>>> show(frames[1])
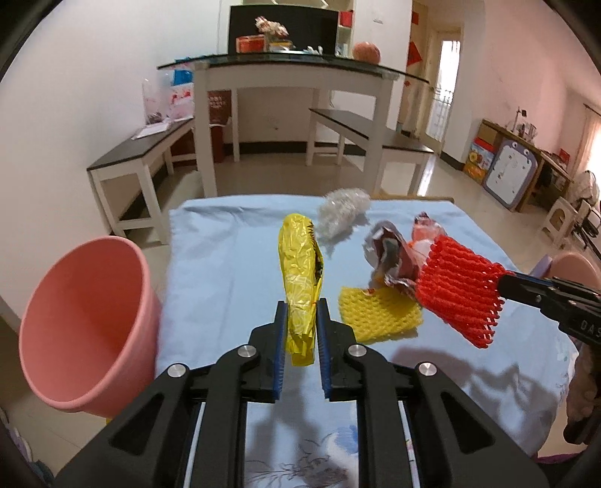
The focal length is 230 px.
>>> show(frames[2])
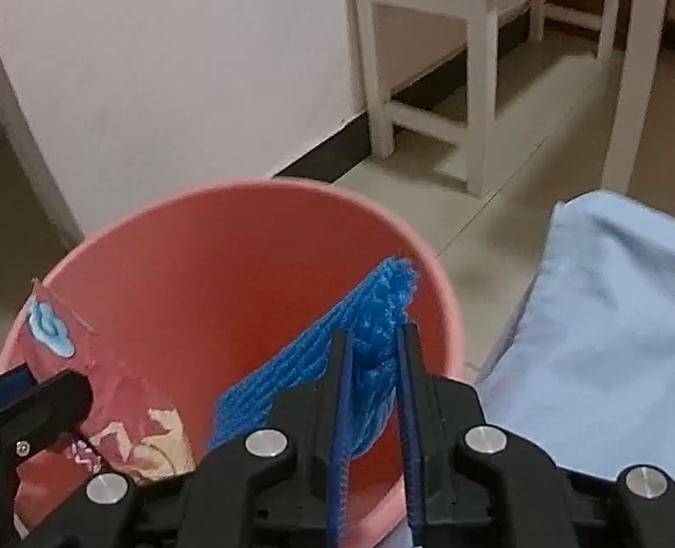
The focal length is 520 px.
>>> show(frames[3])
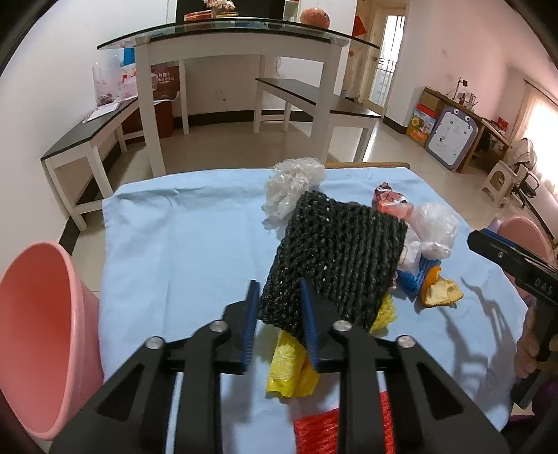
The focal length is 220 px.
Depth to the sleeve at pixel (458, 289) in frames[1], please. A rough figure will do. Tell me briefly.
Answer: Roughly 0.13 m from the viewpoint.
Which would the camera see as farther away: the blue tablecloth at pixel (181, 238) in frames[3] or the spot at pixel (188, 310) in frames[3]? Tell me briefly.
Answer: That would be the blue tablecloth at pixel (181, 238) in frames[3].
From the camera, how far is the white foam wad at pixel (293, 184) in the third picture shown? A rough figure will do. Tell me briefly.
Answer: It's about 0.22 m away.
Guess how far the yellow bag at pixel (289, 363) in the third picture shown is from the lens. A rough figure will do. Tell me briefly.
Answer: It's 0.12 m away.
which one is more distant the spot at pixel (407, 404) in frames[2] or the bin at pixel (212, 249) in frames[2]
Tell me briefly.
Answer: Probably the bin at pixel (212, 249) in frames[2].
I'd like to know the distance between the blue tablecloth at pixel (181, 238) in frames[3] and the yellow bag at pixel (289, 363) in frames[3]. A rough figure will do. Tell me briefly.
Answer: My estimate is 0.16 m.
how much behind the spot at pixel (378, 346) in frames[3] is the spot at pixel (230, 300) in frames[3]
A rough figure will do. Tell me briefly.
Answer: I'd say 0.10 m.
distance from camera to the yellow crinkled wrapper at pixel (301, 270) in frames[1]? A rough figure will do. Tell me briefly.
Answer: Somewhere near 0.13 m.
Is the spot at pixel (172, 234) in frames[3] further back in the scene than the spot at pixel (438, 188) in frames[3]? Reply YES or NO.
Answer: NO
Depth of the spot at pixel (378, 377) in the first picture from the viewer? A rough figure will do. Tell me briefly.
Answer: Depth: 0.06 m.
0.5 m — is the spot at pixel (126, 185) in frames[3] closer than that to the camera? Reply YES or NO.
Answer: YES
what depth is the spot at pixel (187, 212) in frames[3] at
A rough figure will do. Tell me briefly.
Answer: Depth: 0.22 m.
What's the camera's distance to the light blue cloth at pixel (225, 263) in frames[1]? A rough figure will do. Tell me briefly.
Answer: Around 0.25 m.
